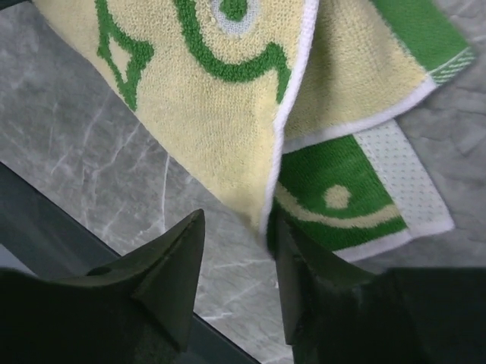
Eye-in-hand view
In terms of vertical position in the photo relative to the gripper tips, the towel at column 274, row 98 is further up.
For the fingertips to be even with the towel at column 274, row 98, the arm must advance 0.5 inches.
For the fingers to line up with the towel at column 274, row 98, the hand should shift 0.6 inches right.
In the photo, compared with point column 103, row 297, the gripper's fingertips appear higher.
